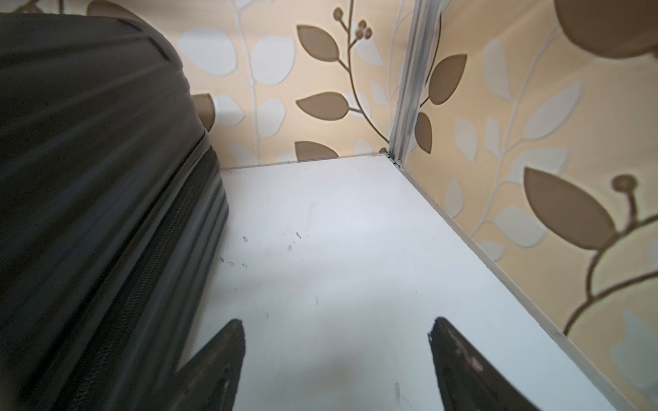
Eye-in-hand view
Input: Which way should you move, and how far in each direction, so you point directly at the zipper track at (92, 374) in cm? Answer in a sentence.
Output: To line the gripper up with the zipper track at (92, 374), it should move 11.8cm left and 3.3cm down.
